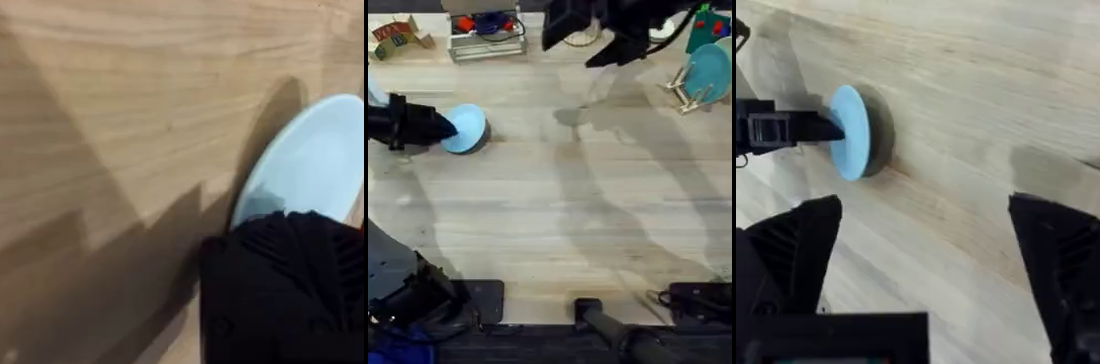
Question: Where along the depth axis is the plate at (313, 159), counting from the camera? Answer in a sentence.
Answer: The depth is 8.1 in.

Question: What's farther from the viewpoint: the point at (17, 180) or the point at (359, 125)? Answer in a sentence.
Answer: My answer is the point at (359, 125).

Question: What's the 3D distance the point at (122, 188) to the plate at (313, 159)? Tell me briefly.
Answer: About 5.1 in, straight-line.

